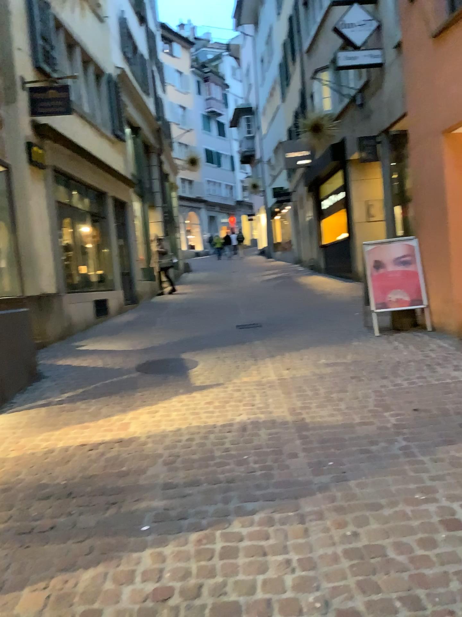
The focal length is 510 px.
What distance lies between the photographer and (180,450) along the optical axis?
331cm

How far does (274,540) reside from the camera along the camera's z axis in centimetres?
226

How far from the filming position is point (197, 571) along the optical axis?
6.86ft

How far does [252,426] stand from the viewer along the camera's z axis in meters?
3.64

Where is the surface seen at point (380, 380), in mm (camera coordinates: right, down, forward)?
(1295, 680, 4402)

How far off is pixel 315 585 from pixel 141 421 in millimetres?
2176

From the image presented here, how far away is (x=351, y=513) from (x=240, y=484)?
0.64 meters

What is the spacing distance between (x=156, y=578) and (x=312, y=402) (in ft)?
7.33

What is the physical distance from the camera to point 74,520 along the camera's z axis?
2551mm

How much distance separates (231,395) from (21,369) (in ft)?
6.67

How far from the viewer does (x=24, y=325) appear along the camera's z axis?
4883mm

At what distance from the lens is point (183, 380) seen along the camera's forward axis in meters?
4.95

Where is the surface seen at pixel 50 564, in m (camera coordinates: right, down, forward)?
(-0.78, 1.13, 2.21)

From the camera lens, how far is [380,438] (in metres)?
3.24

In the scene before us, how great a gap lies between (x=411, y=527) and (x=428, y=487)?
398 mm

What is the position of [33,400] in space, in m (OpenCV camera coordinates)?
(-1.73, 0.87, 4.51)

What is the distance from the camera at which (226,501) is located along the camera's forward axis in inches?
104
